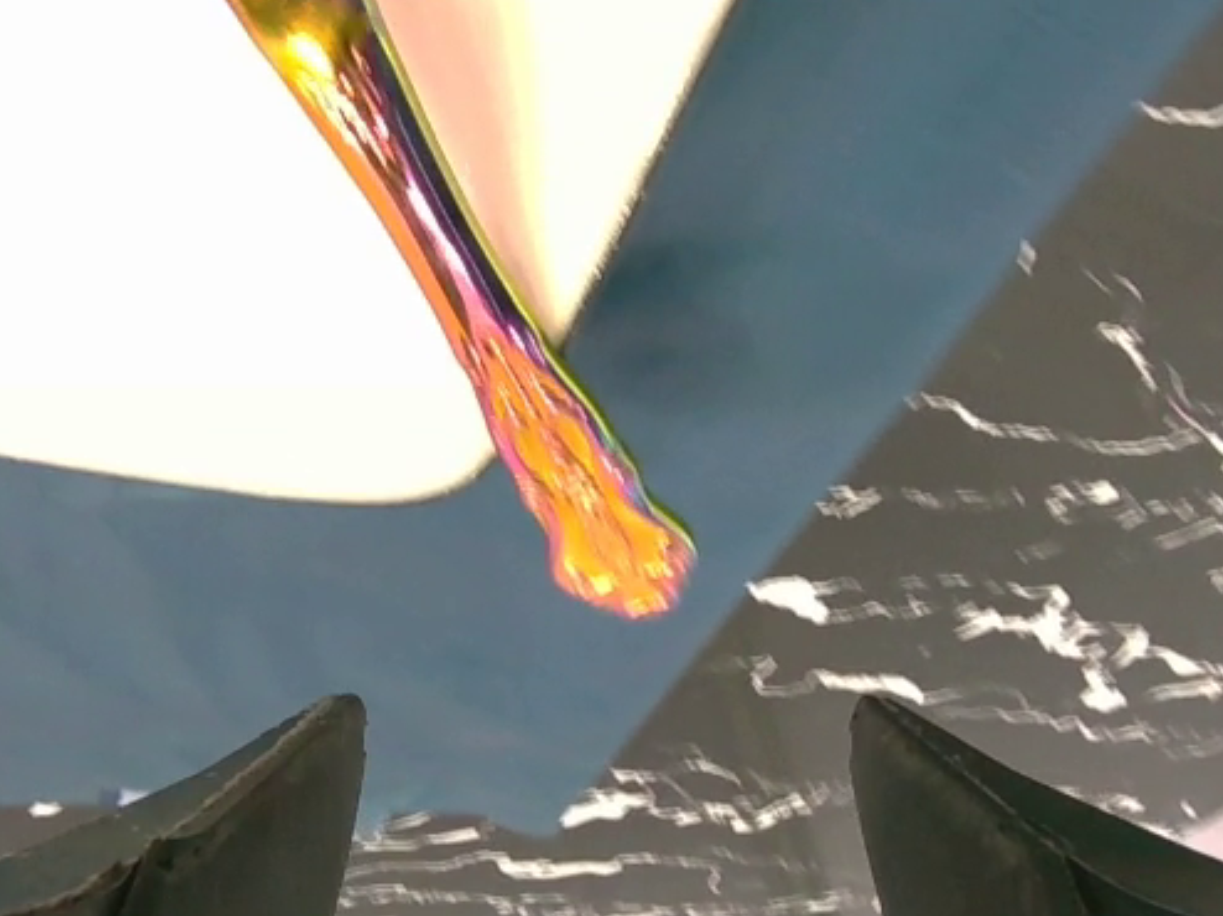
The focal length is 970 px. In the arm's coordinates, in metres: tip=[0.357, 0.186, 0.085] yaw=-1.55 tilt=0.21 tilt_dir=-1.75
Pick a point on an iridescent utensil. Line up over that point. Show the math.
Iridescent utensil: pixel (617, 553)
Where the gripper would land: (565, 560)
Gap right in the image: about 0.009 m
Gap up in the image: about 0.002 m
Image right, in the arm's axes = (cos(yaw), sin(yaw)) = (cos(-1.55), sin(-1.55)) = (0.021, -1.000)
Image up, in the arm's axes = (-sin(yaw), cos(yaw)) = (1.000, 0.021)
Move = gap right * image right + gap up * image up = 0.009 * (0.021, -1.000) + 0.002 * (1.000, 0.021) = (0.002, -0.009) m
Target = tip + move = (0.357, 0.186) + (0.002, -0.009) = (0.359, 0.177) m
Distance to move = sqrt(0.002^2 + (-0.009)^2) = 0.009 m
Lined up already (within 0.02 m)? 0.009 < 0.02, so yes
